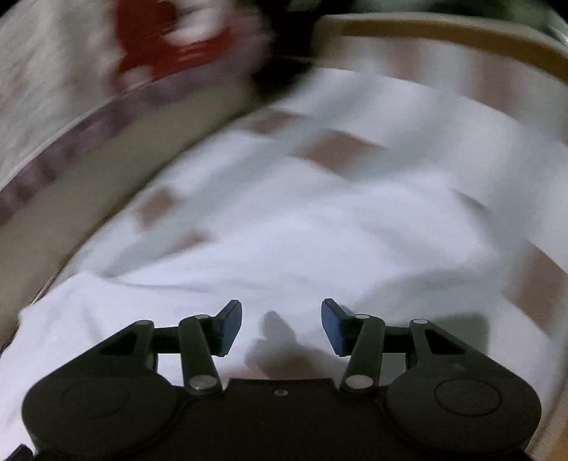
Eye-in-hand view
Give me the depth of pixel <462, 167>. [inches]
8.7in

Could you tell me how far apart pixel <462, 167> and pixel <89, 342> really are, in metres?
0.459m

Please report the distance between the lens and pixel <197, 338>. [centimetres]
8.0cm

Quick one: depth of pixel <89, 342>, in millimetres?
238mm

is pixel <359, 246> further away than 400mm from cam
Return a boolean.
false

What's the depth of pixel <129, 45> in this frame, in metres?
0.218m

